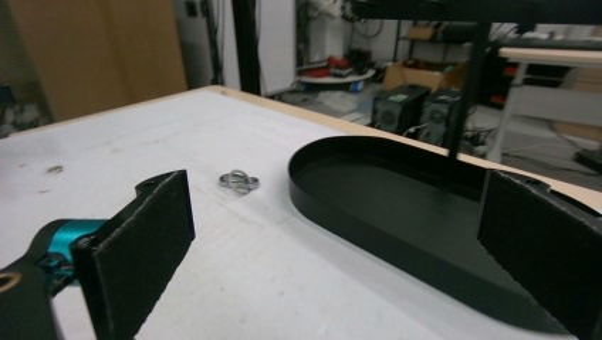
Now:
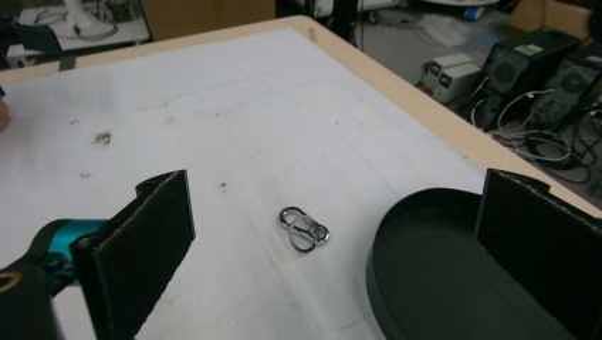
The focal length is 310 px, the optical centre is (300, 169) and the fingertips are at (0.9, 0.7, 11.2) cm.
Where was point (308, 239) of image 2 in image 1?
[243, 187]
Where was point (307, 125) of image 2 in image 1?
[230, 136]
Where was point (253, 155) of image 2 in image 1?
[191, 156]
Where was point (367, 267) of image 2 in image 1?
[289, 188]
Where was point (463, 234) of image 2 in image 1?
[356, 166]
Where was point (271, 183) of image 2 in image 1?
[210, 167]
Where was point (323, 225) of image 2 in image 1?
[253, 177]
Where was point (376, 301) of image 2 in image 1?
[303, 198]
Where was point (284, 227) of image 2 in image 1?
[224, 185]
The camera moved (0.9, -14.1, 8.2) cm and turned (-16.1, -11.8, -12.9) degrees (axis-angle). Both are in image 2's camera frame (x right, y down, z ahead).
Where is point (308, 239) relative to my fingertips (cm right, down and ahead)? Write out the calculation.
In image 1: (243, 187)
Lens distortion: small
Without the rotation = (243, 187) rotated by (16.1, 11.8, 12.9) degrees = (314, 93)
Shift in y = 93 - 239 = -146 px
Pixels from centre = 93 - 169 = -76 px
Depth = (focal length × move down - pixels from centre × move ahead) / shift = (310 × (-14.1) - (-76) × 8.2) / (-146) = (-4371 - (-623.2)) / (-146) = -3747.8 / (-146) = 25.7 cm
Right of the camera = (x - centre x) × depth / focal length = (308 - 300) × 25.7 / 310 = 0.7 cm
Down from the camera = (y - centre y) × depth / focal length = (239 - 169) × 25.7 / 310 = 5.8 cm
Offset = (right, down, depth) - fingertips = (0.7, 5.8, 25.7) - (0.9, 0.7, 11.2) = (-0.2, 5.1, 14.5) cm
Would closing now pinch that exact spot? no
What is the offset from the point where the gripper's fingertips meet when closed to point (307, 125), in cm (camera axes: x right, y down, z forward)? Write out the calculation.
In image 1: (230, 136)
Lens distortion: small
Without the rotation = (230, 136) rotated by (16.1, 11.8, 12.9) degrees = (312, 36)
Shift in y = 36 - 125 = -89 px
Pixels from centre = 36 - 169 = -133 px
Depth = (focal length × move down - pixels from centre × move ahead) / shift = (310 × (-14.1) - (-133) × 8.2) / (-89) = (-4371 - (-1090.6)) / (-89) = -3280.4 / (-89) = 36.9 cm
Right of the camera = (x - centre x) × depth / focal length = (307 - 300) × 36.9 / 310 = 0.8 cm
Down from the camera = (y - centre y) × depth / focal length = (125 - 169) × 36.9 / 310 = -5.2 cm
Offset = (right, down, depth) - fingertips = (0.8, -5.2, 36.9) - (0.9, 0.7, 11.2) = (-0.1, -5.9, 25.7) cm
Would closing now pinch that exact spot? no
